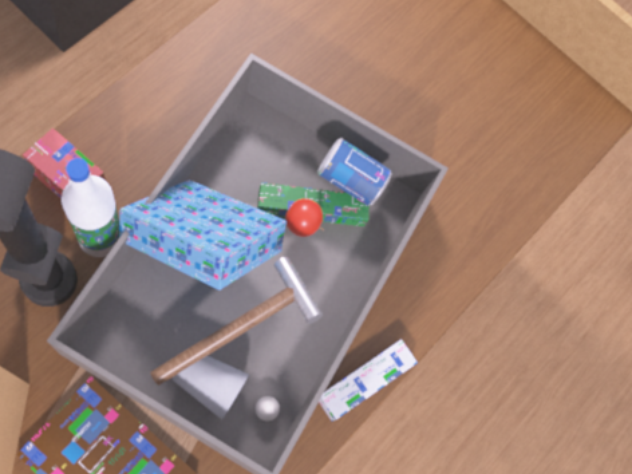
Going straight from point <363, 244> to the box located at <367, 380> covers 25 centimetres.
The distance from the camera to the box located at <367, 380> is 125 centimetres.
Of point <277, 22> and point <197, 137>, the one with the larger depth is point <277, 22>.
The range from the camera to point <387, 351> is 127 centimetres.
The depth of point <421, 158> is 131 centimetres.
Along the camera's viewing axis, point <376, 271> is 135 centimetres out.
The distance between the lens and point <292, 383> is 126 centimetres.
